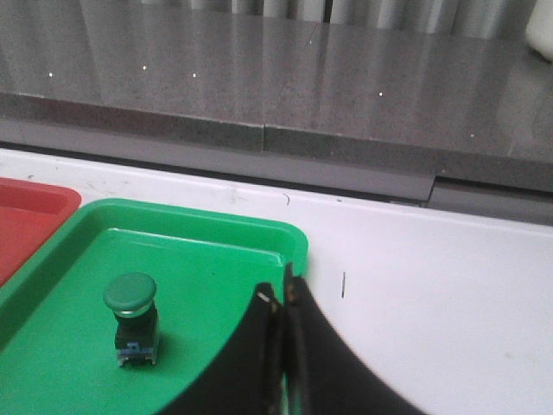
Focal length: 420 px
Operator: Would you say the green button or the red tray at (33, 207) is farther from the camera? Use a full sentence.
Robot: Given the green button and the red tray at (33, 207), the farther one from the lens is the red tray.
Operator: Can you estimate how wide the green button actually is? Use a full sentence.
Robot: The width across the green button works out to 36 millimetres.
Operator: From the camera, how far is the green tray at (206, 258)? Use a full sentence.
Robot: The green tray at (206, 258) has a depth from the camera of 463 millimetres.
